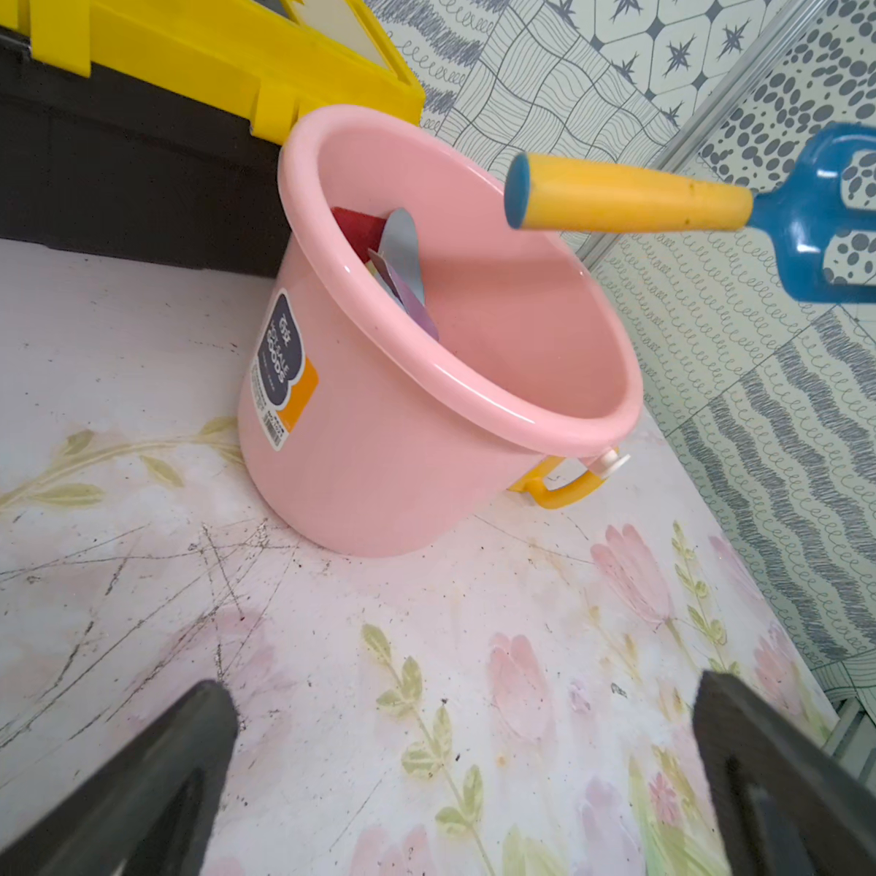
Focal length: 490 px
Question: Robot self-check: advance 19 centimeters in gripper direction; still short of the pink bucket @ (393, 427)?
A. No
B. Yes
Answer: A.

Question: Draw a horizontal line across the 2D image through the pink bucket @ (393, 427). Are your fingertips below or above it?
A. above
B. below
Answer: B.

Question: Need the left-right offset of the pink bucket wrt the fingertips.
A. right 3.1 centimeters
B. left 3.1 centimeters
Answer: B.

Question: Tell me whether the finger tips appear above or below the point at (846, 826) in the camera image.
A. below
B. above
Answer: B.

